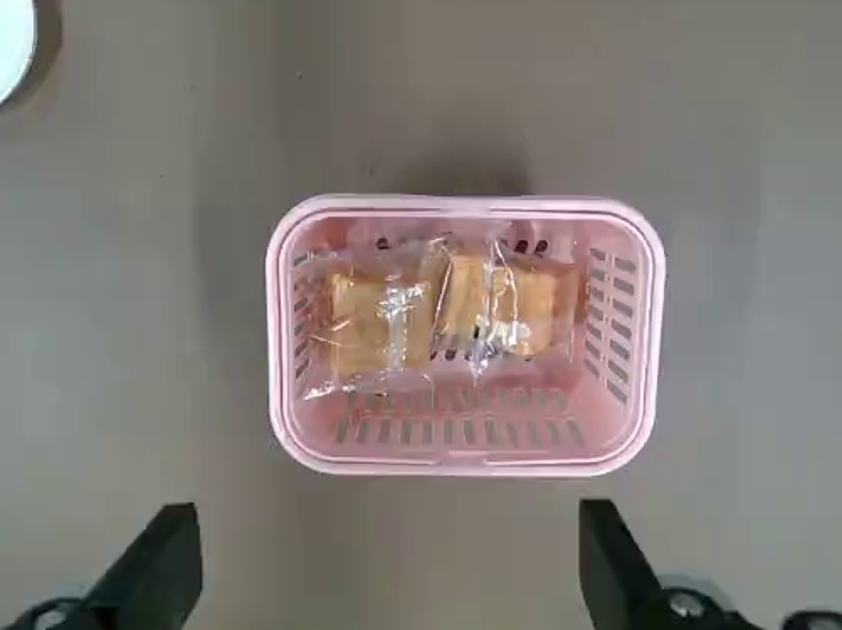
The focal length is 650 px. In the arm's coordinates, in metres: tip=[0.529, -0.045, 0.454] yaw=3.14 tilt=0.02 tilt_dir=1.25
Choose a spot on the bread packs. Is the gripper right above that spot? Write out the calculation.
Bread packs: at (429, 315)
Going straight down, the gripper lands at: (424, 287)
Gap right in the picture ≈ 0.004 m
Gap up in the picture ≈ -0.020 m
Picture right, in the arm's axes = (cos(yaw), sin(yaw)) = (cos(3.14), sin(3.14)) = (-1.000, 0.002)
Picture up, in the arm's axes = (-sin(yaw), cos(yaw)) = (-0.002, -1.000)
Move = gap right × picture right + gap up × picture up = 0.004 × (-1.000, 0.002) + (-0.020) × (-0.002, -1.000) = (-0.004, 0.020) m
New position = tip + move = (0.529, -0.045) + (-0.004, 0.020) = (0.525, -0.025) m
Length of the move = √((-0.004)² + 0.020²) = 0.02040 m
Lined up (within 0.02 m)? 0.02040 ≥ 0.02, so no
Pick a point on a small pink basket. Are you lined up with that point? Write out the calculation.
Small pink basket: at (471, 434)
Going straight down, the gripper lands at: (424, 287)
Gap right in the picture ≈ 0.036 m
Gap up in the picture ≈ -0.120 m
Picture right, in the arm's axes = (cos(yaw), sin(yaw)) = (cos(3.14), sin(3.14)) = (-1.000, 0.002)
Picture up, in the arm's axes = (-sin(yaw), cos(yaw)) = (-0.002, -1.000)
Move = gap right × picture right + gap up × picture up = 0.036 × (-1.000, 0.002) + (-0.120) × (-0.002, -1.000) = (-0.036, 0.120) m
New position = tip + move = (0.529, -0.045) + (-0.036, 0.120) = (0.493, 0.075) m
Length of the move = √((-0.036)² + 0.120²) = 0.125 m
Lined up (within 0.02 m)? 0.125 ≥ 0.02, so no
